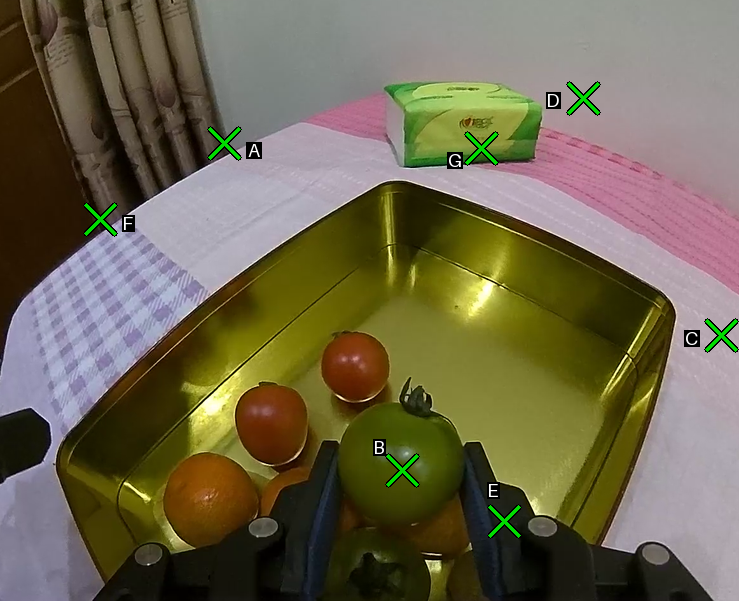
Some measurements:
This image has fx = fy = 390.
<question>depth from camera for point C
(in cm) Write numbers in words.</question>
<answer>nineteen centimetres</answer>
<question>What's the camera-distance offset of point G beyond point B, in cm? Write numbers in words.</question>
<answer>twenty-five centimetres</answer>
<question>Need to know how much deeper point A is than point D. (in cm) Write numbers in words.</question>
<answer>sixty-eight centimetres</answer>
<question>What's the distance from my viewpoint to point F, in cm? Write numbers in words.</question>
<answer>eighty-eight centimetres</answer>
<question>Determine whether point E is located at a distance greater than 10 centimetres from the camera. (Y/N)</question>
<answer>N</answer>
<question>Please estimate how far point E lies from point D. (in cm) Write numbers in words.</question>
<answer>forty-six centimetres</answer>
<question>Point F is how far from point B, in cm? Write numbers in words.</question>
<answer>one hundred twelve centimetres</answer>
